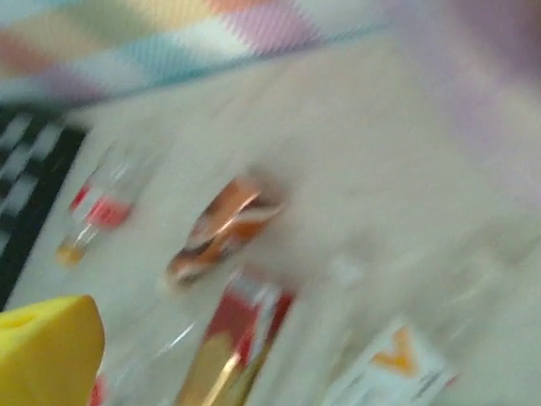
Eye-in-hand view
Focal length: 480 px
Input: Is the width of the red-and-white label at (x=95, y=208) under 6 cm?
Output: Yes
Input: In which direction, left or right, would the checkerboard at (x=15, y=165) need to slide to be horizontally centred in this wrist-camera image?
Output: right
